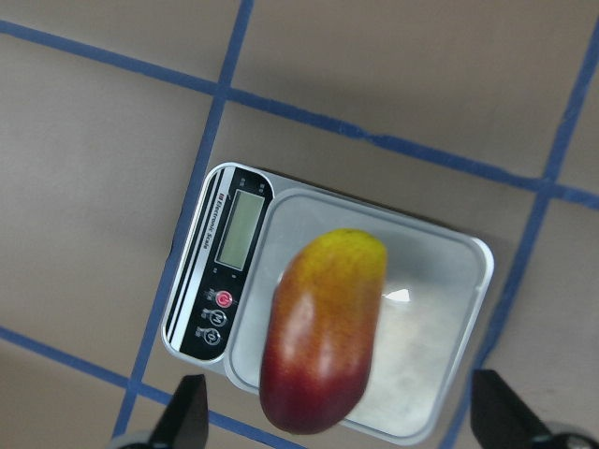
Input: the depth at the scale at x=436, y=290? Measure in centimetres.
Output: The camera is 30.7 centimetres from the scale at x=436, y=290.
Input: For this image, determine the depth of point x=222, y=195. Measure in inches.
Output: 12.7 inches.
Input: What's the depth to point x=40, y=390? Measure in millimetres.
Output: 369 millimetres.
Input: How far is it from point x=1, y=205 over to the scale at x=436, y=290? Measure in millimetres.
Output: It's about 362 millimetres.
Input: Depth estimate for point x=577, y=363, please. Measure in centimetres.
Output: About 31.7 centimetres from the camera.
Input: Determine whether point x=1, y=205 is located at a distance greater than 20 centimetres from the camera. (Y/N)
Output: Y.
